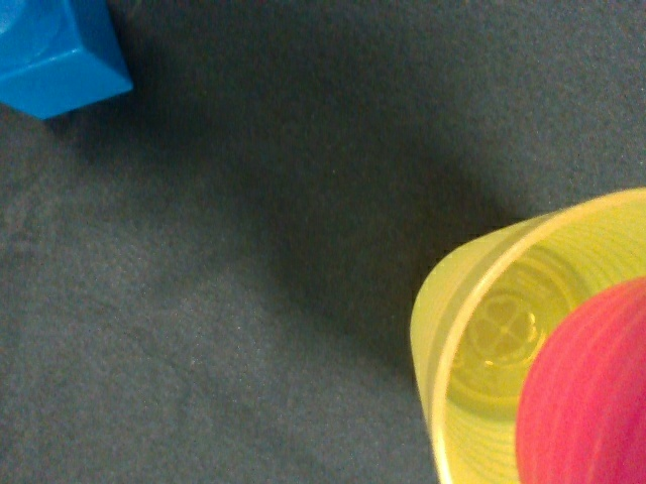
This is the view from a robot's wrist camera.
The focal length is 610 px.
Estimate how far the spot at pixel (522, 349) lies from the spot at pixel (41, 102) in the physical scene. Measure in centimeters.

roughly 15.6 centimeters

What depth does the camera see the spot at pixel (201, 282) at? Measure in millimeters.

I'd estimate 189 millimeters.

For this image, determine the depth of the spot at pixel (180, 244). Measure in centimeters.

18.9 centimeters.

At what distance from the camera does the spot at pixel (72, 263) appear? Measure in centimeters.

Roughly 19.0 centimeters from the viewpoint.

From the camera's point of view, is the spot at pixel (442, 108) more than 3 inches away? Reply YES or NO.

YES.

